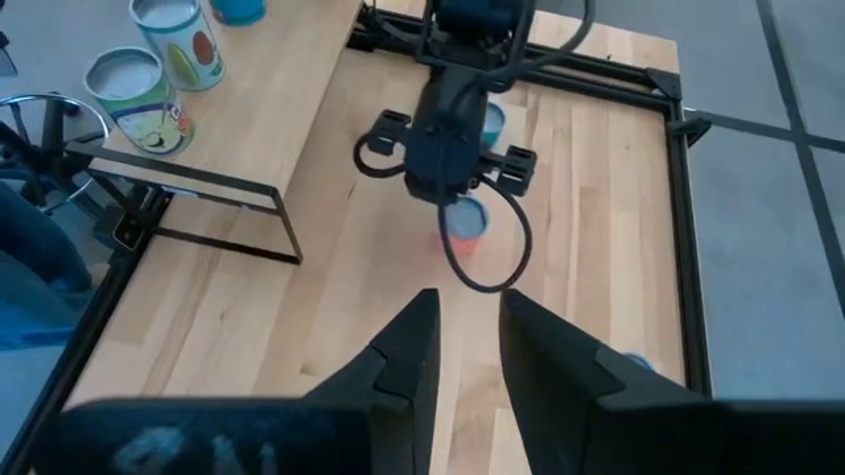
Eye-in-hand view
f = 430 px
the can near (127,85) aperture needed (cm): 6.0
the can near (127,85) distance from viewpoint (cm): 37.5
